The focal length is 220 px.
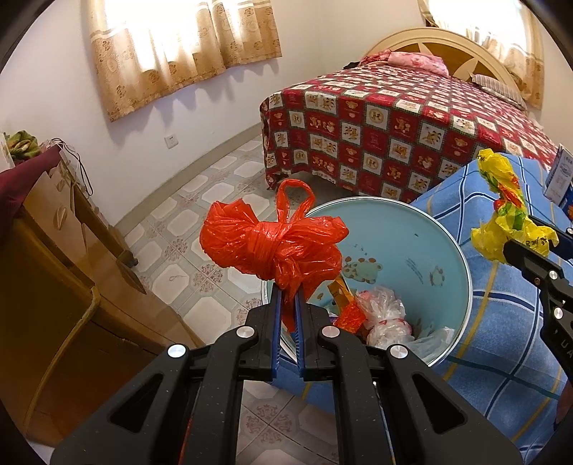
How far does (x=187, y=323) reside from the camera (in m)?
0.801

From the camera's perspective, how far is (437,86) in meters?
0.849

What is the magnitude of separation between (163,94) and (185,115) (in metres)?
0.270

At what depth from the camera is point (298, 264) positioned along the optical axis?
0.116m

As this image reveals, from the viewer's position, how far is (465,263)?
179 millimetres

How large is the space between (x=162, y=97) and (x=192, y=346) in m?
1.426

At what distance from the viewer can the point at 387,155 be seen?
2.311 feet

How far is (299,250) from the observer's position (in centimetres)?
11.5

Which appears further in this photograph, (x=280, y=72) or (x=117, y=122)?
(x=280, y=72)

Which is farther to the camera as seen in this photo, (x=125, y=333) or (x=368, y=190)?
(x=368, y=190)

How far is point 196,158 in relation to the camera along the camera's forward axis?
4.989 ft

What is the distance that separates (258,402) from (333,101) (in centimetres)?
108.3

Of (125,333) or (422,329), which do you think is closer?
(422,329)

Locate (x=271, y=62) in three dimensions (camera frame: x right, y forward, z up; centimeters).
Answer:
(-14.1, 159.4, 160.9)

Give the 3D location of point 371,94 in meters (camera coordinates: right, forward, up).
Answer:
(0.302, 0.627, 0.501)

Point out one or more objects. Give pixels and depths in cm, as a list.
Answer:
- pale blue bin [411, 229]: 25.6 cm

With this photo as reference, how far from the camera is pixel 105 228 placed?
0.831 m

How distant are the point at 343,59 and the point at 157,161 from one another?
2409 mm
